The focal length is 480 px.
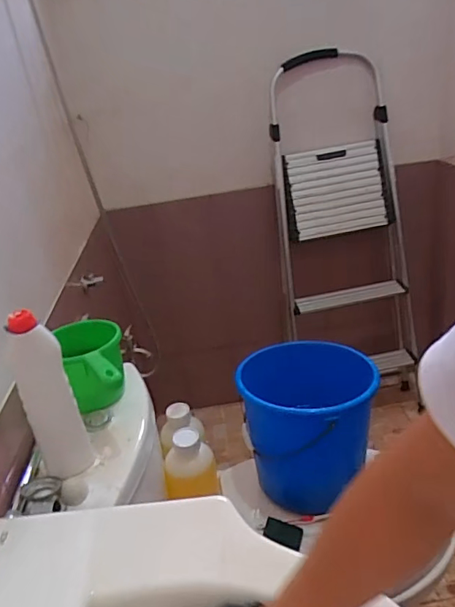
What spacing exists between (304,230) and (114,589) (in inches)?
46.99

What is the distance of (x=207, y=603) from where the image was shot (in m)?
0.503

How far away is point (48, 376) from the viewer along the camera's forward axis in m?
0.646

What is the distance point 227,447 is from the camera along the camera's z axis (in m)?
1.839

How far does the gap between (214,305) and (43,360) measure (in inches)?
50.70

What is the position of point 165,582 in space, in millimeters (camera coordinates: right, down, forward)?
(-65, 290, 503)

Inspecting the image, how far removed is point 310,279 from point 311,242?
13.7 cm

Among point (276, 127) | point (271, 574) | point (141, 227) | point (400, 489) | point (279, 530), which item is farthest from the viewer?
point (141, 227)

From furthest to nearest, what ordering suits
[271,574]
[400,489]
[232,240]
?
[232,240] → [271,574] → [400,489]

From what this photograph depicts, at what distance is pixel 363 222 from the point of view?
59.96 inches

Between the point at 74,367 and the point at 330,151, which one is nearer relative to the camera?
the point at 74,367

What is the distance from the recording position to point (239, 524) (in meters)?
0.548

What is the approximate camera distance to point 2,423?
2.273ft

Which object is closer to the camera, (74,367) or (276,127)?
(74,367)

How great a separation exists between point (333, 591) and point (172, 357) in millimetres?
1476

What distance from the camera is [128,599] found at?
0.496m

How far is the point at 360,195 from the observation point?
1514 mm

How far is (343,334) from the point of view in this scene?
5.608ft

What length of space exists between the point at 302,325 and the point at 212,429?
0.567 m

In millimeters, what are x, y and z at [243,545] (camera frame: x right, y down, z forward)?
(17, 264, 528)

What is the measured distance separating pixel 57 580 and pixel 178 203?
1.300 m

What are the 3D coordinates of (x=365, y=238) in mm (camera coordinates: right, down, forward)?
(446, -211, 1558)

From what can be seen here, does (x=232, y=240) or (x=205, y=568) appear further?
(x=232, y=240)
